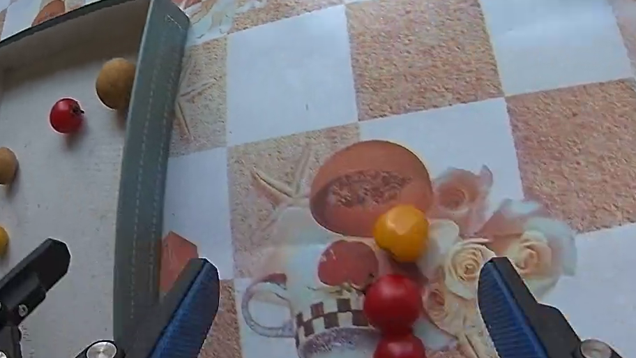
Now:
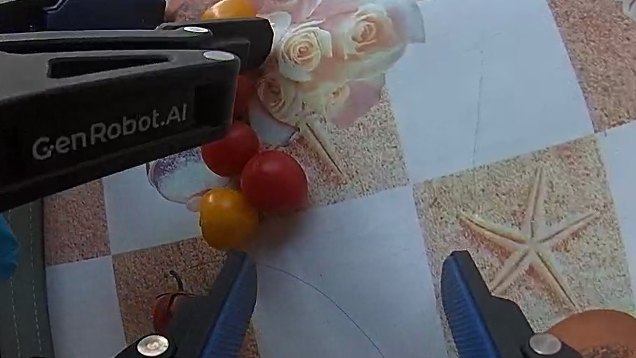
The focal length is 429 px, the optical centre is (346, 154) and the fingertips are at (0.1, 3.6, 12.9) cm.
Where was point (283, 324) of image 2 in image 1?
out of view
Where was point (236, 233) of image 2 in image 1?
out of view
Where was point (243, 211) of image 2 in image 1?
out of view
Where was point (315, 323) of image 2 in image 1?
out of view
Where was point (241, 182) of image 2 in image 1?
out of view
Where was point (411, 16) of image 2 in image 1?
[567, 249]
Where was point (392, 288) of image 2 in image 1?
out of view
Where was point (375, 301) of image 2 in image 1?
out of view
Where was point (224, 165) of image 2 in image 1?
out of view
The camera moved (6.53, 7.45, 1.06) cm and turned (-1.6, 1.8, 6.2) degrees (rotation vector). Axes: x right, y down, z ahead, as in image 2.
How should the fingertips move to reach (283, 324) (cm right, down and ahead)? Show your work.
Match in image 1: out of view, so can't triangulate
Depth by eye ~ 14.1 cm
Right of the camera ~ -2.2 cm
Down from the camera ~ 5.9 cm
Offset = (right, down, depth) - fingertips = (-2.2, 5.9, 14.1) - (0.1, 3.6, 12.9) = (-2.3, 2.3, 1.2) cm
If I closed now, would that point be between the fingertips? no
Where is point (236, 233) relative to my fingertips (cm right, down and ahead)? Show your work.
Match in image 1: out of view, so can't triangulate
Depth by eye ~ 13.6 cm
Right of the camera = (x - centre x) * depth / focal length = (236 - 346) * 13.6 / 429 = -3.5 cm
Down from the camera = (y - centre y) * depth / focal length = (233 - 154) * 13.6 / 429 = 2.5 cm
Offset = (right, down, depth) - fingertips = (-3.5, 2.5, 13.6) - (0.1, 3.6, 12.9) = (-3.6, -1.1, 0.7) cm
If I closed now, would that point be between the fingertips? maybe
